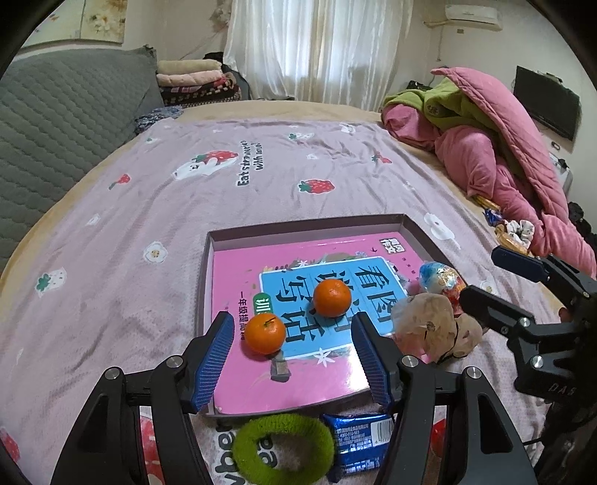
Distance, the point at [244, 415] to the point at [362, 148]?
A) 28 in B) 106 in C) 14 in D) 54 in
Answer: A
Could you estimate how far the point at [244, 415] is from the camera?
A) 3 in B) 5 in
Answer: B
nearer the camera? the point at [386, 85] or the point at [264, 272]
A) the point at [264, 272] B) the point at [386, 85]
Answer: A
For this image, is the point at [362, 148] less than 30 in away from the camera?
A) Yes B) No
Answer: A
What's the distance from my viewpoint to the point at [272, 180]?
A) 18 in B) 38 in
Answer: A
Depth to the point at [364, 382], please.
A) 10 in B) 5 in C) 7 in
Answer: C
what's the real distance the point at [397, 228] to the point at [364, 382]
A) 10 in B) 5 in
Answer: A
Estimate depth: the point at [397, 228].
A) 9 in B) 4 in C) 6 in D) 14 in
Answer: D
